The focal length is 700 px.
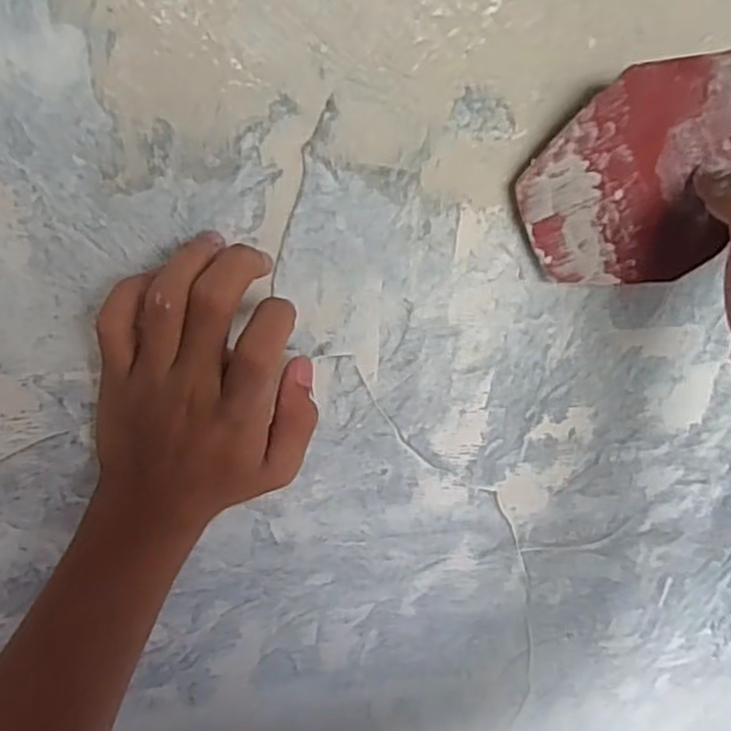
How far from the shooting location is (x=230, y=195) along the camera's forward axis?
31.7cm

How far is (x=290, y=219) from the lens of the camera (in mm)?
328

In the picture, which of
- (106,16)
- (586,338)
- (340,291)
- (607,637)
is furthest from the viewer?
(607,637)

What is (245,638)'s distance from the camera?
0.425 metres

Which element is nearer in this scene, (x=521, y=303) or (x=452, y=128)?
(x=452, y=128)

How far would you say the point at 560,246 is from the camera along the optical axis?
1.163ft

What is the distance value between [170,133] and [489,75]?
14.2cm

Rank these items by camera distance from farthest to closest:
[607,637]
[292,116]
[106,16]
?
[607,637], [292,116], [106,16]

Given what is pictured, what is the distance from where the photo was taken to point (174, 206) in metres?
0.312

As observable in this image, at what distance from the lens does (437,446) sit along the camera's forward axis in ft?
1.316

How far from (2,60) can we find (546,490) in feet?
1.164

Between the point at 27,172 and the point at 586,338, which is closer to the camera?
the point at 27,172

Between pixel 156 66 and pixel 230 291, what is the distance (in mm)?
94

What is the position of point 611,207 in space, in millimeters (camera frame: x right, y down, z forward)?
(114, -72, 343)

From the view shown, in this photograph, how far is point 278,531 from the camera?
0.398m

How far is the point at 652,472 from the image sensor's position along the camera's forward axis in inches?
17.75

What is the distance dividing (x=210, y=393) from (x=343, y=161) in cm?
12.0

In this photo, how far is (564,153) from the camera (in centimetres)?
33.1

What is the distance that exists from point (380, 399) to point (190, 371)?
119 millimetres

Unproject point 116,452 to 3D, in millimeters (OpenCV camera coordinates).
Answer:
(-117, 41, 323)

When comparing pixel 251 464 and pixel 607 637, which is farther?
pixel 607 637

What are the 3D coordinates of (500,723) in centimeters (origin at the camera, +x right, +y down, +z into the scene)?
(10.4, 27.5, 52.4)

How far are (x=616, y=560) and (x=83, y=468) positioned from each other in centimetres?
34.8
